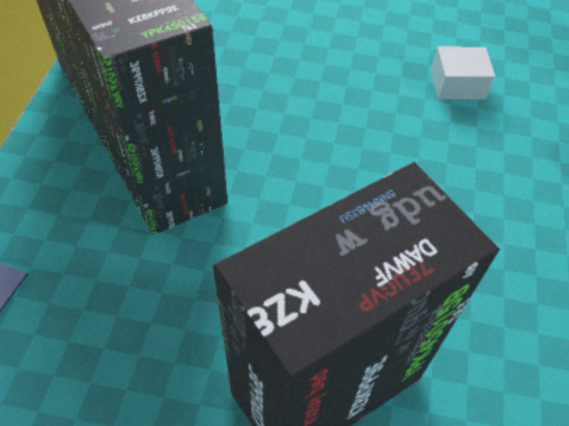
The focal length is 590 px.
The depth of the box at (132, 59) is 31 centimetres.
The camera sees the point at (568, 296) at a depth of 41 centimetres.
Measured from the camera, the block at (462, 73) is 50 centimetres away.
Along the optical axis, the point at (161, 102) is offset behind the point at (390, 270) by 11 centimetres.
Looking through the camera, the point at (294, 246) is about 24 centimetres away.
